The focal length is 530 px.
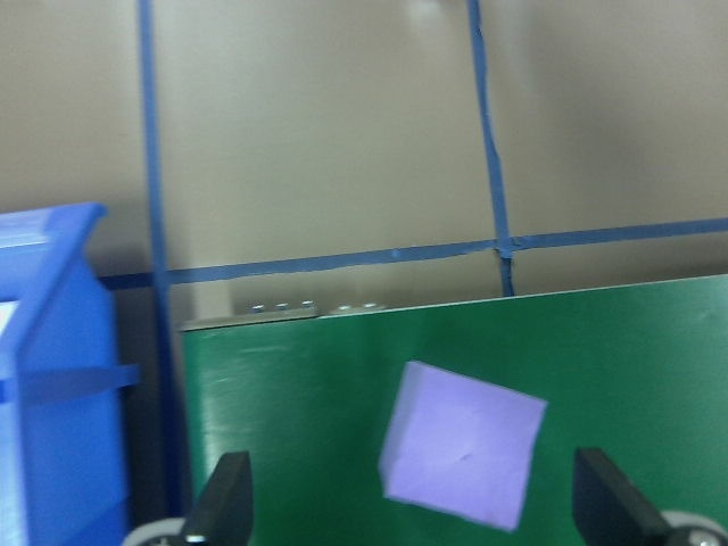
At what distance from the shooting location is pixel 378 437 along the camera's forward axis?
0.29 m

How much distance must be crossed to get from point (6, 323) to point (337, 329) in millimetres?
158

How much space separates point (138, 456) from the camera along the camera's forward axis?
35.2 centimetres

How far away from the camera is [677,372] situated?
298 mm

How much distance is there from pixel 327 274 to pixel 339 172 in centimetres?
7.4

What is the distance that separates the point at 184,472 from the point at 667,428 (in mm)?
299

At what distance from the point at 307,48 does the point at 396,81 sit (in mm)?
70

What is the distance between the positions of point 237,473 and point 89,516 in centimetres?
21.2

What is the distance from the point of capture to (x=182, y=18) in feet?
1.27

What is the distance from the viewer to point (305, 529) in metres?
0.28

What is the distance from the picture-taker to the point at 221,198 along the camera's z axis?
373 millimetres

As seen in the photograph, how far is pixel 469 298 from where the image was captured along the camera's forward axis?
1.210 feet

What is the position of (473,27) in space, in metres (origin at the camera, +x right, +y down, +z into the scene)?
(0.078, -0.183, 0.391)

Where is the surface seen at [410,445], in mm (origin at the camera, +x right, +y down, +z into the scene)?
(23, 93, 286)

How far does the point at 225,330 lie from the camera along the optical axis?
292 millimetres

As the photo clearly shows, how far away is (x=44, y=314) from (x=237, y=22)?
9.93 inches

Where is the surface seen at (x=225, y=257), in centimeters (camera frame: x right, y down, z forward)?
(-10.0, -1.1, 36.8)

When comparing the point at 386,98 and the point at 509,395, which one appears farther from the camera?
the point at 386,98

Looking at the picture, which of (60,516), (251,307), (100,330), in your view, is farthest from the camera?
(251,307)

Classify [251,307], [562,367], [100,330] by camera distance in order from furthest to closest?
[251,307]
[100,330]
[562,367]

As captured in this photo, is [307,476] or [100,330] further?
[100,330]

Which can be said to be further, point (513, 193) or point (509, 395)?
point (513, 193)

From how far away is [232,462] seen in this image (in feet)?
0.43
